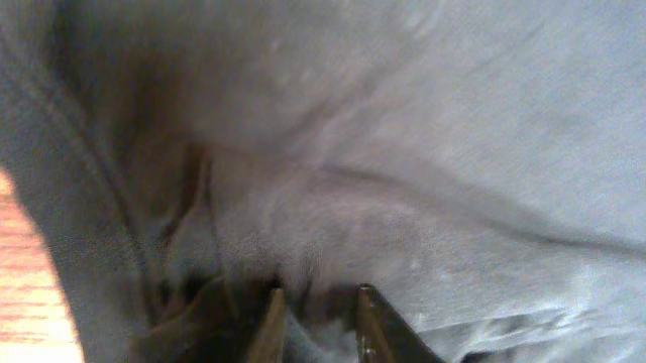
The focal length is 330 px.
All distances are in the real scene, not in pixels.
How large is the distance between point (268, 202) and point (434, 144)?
6.0 centimetres

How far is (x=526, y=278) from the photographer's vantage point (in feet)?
0.454

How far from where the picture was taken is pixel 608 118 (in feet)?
0.438

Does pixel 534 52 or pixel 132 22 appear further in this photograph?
pixel 534 52

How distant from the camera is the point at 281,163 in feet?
0.323

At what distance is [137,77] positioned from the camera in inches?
3.29

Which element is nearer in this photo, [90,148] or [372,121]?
[90,148]

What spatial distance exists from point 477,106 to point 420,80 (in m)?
0.025

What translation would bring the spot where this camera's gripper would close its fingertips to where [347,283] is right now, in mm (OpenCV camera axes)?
(9, 1, 17)

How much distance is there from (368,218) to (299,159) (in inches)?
1.22

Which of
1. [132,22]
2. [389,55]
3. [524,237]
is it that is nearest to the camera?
[132,22]

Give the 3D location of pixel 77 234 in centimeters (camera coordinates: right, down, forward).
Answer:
(-6.6, 1.4, 8.7)

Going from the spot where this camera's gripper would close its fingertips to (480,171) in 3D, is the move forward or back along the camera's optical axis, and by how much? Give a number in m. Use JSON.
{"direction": "forward", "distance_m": 0.026}

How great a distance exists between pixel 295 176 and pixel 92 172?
5.4 cm

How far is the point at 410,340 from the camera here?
0.062 meters

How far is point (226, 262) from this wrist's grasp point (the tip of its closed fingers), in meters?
0.030

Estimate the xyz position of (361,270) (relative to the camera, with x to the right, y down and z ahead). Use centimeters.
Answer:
(1.3, 3.1, 11.3)

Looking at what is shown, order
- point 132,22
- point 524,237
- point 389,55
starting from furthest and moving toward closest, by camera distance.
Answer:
point 524,237
point 389,55
point 132,22

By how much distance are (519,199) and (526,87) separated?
0.043 m

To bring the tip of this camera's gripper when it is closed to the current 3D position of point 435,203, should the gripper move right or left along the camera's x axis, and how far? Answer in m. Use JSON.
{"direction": "right", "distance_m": 0.041}

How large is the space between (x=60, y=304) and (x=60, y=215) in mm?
26

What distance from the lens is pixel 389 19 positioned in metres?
0.101

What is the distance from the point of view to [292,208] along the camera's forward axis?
0.334ft

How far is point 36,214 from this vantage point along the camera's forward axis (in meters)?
0.084

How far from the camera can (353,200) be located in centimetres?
10.7

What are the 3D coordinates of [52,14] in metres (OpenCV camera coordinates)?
(-0.064, -0.040, 0.077)
